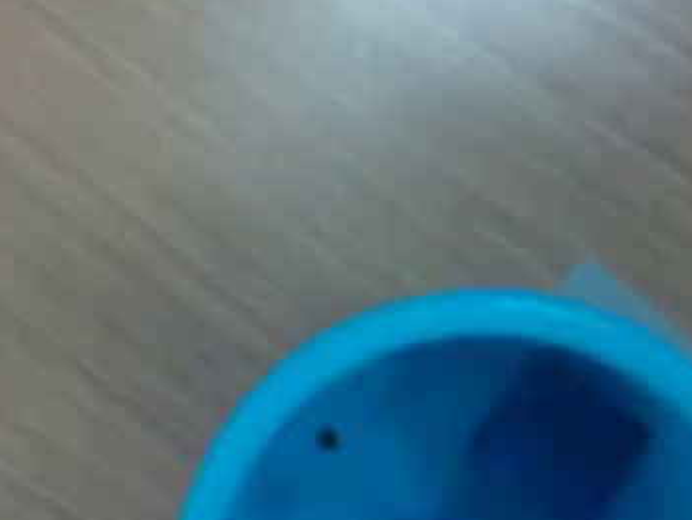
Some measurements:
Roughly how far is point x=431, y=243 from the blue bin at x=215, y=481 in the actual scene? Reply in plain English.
Around 8.9 centimetres.

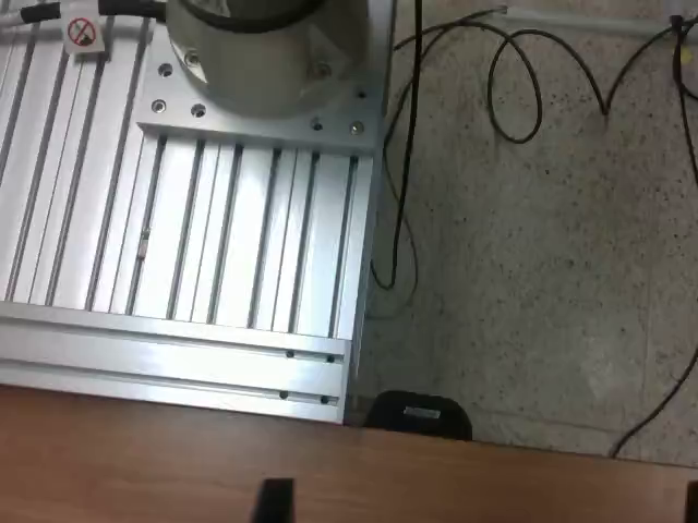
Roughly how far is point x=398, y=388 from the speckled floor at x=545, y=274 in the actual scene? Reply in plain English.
Around 36.1 centimetres.

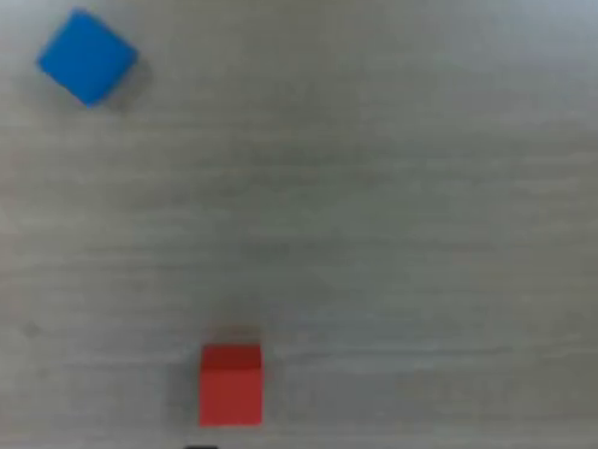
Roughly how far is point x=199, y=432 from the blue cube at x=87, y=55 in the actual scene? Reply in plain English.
Around 17.2 centimetres.

